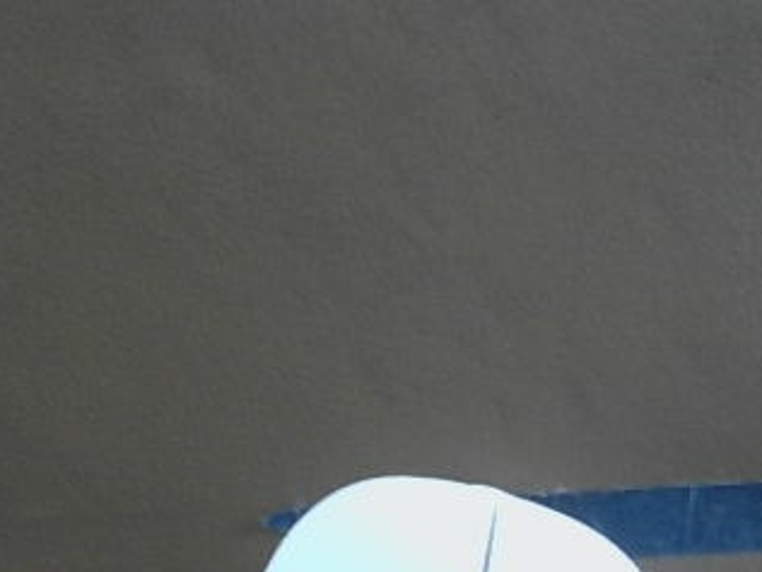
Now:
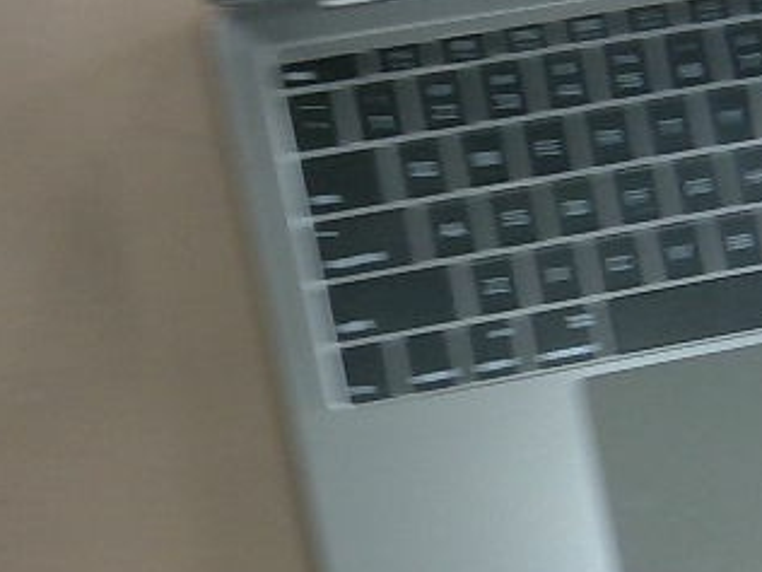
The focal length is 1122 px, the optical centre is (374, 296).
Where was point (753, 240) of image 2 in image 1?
out of view
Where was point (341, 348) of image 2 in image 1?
out of view
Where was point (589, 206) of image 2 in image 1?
out of view
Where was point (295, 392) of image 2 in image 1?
out of view
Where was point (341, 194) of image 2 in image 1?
out of view
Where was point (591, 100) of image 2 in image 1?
out of view
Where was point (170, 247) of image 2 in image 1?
out of view
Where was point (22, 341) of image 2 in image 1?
out of view
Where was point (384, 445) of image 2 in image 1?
out of view
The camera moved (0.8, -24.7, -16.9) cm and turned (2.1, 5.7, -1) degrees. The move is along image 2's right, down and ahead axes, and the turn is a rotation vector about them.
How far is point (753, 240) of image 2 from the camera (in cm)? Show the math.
Match in image 1: out of view, so can't triangulate
Depth ≈ 33.5 cm
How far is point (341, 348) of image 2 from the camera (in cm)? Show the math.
Match in image 1: out of view, so can't triangulate
Depth ≈ 31.9 cm
